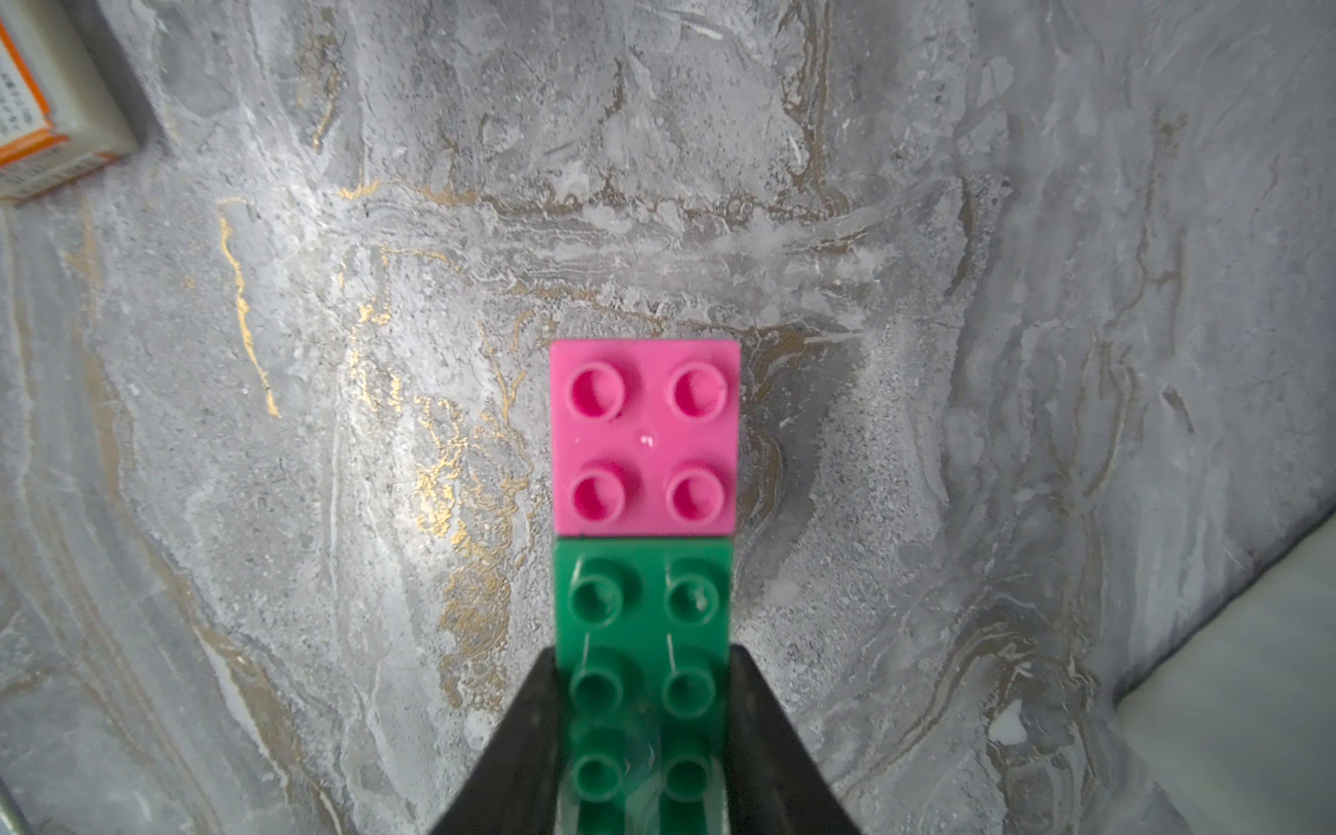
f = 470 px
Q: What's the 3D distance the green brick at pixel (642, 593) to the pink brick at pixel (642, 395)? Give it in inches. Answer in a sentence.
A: Measured point to point, the green brick at pixel (642, 593) and the pink brick at pixel (642, 395) are 1.3 inches apart.
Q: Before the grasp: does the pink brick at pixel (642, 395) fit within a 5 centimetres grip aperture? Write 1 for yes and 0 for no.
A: 1
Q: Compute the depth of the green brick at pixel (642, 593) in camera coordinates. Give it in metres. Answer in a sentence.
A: The camera is separated from the green brick at pixel (642, 593) by 0.082 metres.
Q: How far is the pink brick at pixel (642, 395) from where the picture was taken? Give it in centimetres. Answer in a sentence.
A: From the viewpoint of this photo, the pink brick at pixel (642, 395) is 8.1 centimetres away.
